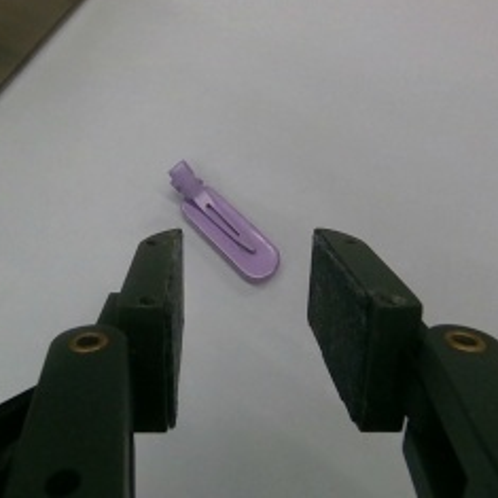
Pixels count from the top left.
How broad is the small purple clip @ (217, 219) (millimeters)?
15
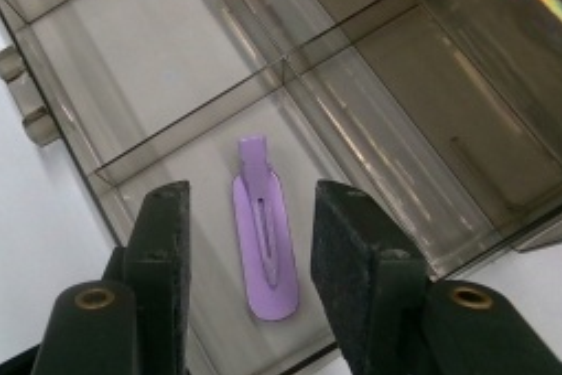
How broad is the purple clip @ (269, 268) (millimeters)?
14
